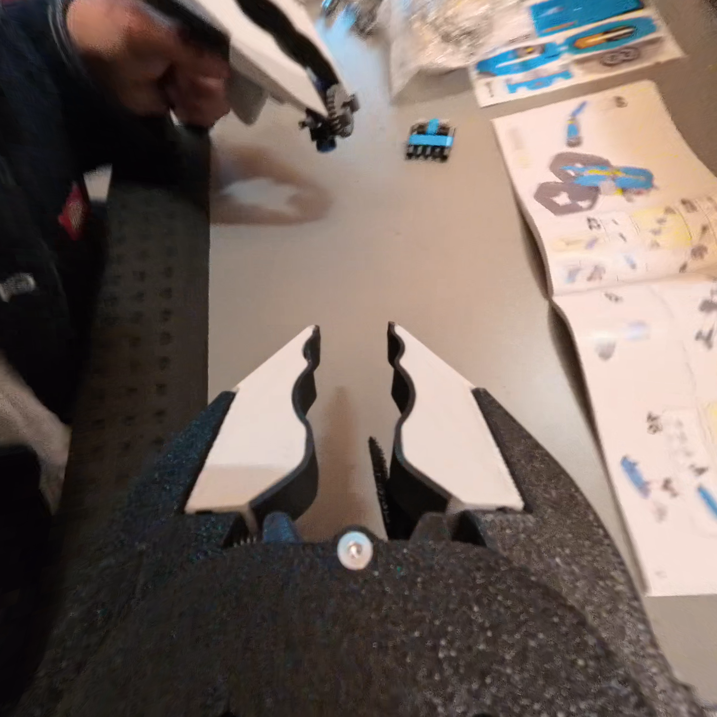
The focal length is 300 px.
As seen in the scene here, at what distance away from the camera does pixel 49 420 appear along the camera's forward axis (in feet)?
0.72

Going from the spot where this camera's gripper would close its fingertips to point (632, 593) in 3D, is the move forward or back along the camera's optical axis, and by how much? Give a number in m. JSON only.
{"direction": "back", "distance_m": 0.102}

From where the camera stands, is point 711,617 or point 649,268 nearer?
point 711,617

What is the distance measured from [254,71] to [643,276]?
0.29m

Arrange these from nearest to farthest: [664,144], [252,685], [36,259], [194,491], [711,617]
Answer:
[252,685]
[194,491]
[711,617]
[36,259]
[664,144]

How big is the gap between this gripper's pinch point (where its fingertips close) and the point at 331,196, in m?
0.20

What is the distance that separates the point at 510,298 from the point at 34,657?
39.8 cm

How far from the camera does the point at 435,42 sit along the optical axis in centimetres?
27.3

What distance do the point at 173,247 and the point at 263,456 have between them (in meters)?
0.28

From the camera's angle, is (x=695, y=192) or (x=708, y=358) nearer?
(x=708, y=358)

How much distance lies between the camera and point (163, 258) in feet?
0.89

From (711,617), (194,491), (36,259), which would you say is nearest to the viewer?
(194,491)

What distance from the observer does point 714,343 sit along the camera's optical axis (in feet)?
0.60

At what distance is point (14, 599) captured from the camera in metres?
0.19

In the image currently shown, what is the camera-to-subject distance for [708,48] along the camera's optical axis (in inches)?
10.15

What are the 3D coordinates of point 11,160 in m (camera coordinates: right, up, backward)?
(-0.230, 0.132, -0.200)

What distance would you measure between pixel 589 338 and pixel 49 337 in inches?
14.73

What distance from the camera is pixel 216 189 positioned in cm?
31.6

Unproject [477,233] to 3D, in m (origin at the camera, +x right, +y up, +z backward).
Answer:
(0.098, 0.104, -0.249)

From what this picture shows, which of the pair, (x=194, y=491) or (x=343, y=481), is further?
(x=343, y=481)

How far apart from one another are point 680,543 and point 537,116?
0.34 m

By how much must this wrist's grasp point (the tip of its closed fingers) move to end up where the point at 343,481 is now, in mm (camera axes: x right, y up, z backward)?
(-10, -102, -62)

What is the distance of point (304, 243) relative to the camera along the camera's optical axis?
0.28 meters

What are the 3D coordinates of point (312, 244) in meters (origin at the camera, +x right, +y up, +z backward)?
(-0.042, 0.105, -0.275)

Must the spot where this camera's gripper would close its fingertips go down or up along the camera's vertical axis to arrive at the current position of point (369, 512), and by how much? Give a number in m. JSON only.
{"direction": "down", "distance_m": 0.121}

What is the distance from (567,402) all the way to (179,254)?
334mm

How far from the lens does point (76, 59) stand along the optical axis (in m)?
0.21
